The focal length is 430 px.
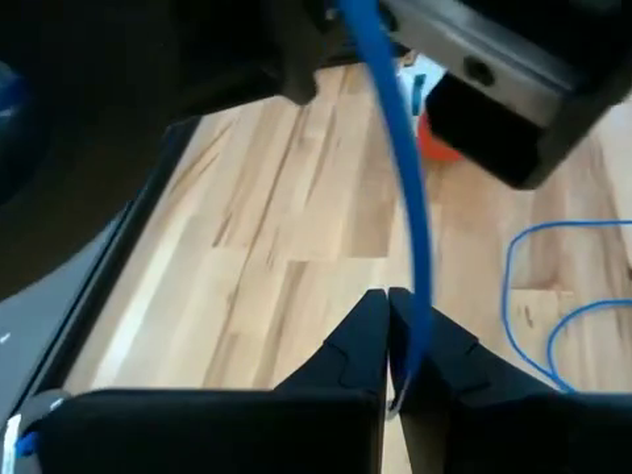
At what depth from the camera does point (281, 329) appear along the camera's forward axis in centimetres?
33.5

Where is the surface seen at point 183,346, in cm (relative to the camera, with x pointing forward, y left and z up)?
(35.8, 10.9, -9.1)

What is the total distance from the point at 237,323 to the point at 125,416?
0.326 meters

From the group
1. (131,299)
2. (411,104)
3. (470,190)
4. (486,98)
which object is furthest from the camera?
(131,299)

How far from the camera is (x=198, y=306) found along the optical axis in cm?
37.8

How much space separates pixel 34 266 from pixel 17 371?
1.839m

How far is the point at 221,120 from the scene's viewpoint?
0.539m

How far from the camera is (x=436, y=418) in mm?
64

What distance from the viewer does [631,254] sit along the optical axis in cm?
27.4

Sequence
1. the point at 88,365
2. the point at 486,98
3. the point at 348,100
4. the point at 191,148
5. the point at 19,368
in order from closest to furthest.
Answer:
the point at 486,98
the point at 88,365
the point at 348,100
the point at 191,148
the point at 19,368

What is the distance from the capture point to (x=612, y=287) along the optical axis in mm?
266

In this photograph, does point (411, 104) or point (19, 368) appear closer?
point (411, 104)

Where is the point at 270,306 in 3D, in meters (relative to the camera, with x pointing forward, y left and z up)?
(0.352, 0.037, -0.057)

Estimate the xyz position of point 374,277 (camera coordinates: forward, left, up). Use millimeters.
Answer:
(334, -47, -32)

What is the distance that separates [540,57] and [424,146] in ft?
0.950

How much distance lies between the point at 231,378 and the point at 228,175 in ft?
0.745

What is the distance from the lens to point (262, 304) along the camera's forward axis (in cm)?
35.6

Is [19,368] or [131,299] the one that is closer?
[131,299]

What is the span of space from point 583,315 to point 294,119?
1.156ft

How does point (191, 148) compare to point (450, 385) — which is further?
point (191, 148)

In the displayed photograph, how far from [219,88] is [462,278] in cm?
25.2

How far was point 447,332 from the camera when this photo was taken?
77 millimetres

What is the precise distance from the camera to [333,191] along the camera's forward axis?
1.321 feet
